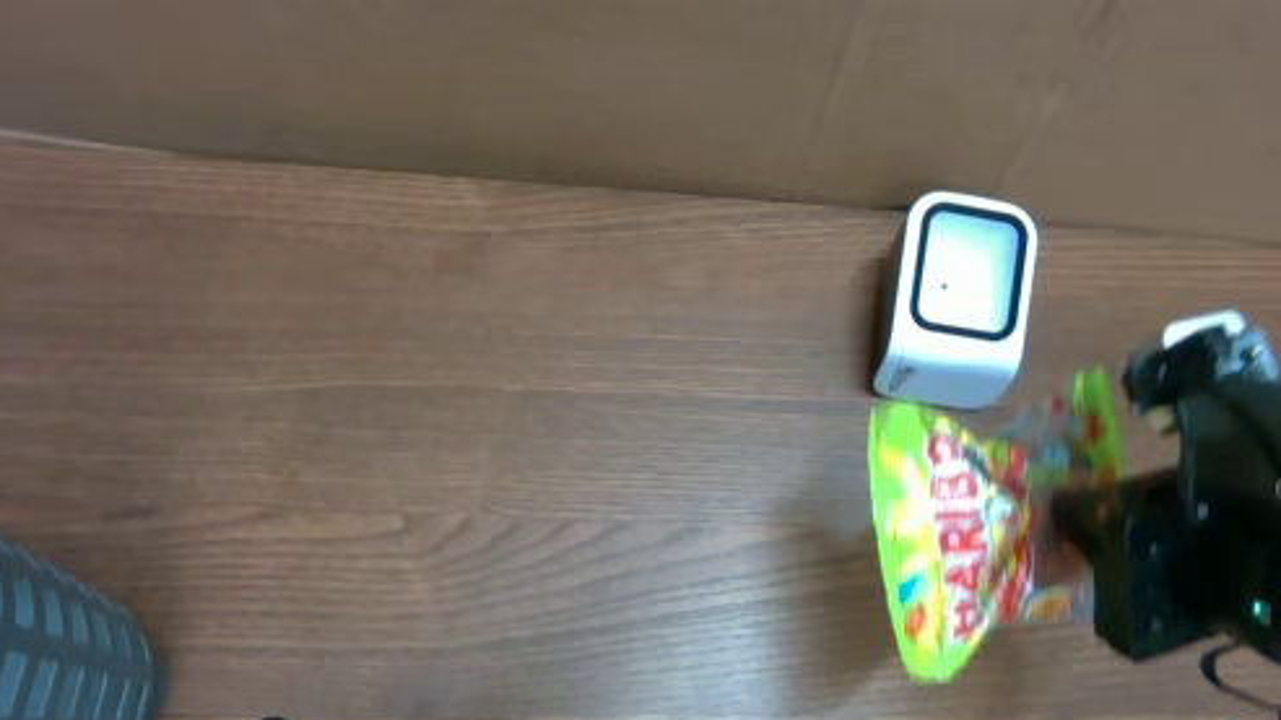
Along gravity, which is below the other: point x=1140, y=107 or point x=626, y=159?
point x=626, y=159
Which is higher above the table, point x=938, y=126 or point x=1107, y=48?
point x=1107, y=48
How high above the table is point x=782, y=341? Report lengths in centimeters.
around 0.0 cm
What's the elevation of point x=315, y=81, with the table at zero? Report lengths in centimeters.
around 6.6 cm
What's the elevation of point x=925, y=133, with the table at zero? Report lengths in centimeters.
around 7.7 cm
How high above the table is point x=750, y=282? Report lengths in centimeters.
around 0.0 cm
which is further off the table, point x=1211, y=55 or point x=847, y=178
point x=1211, y=55
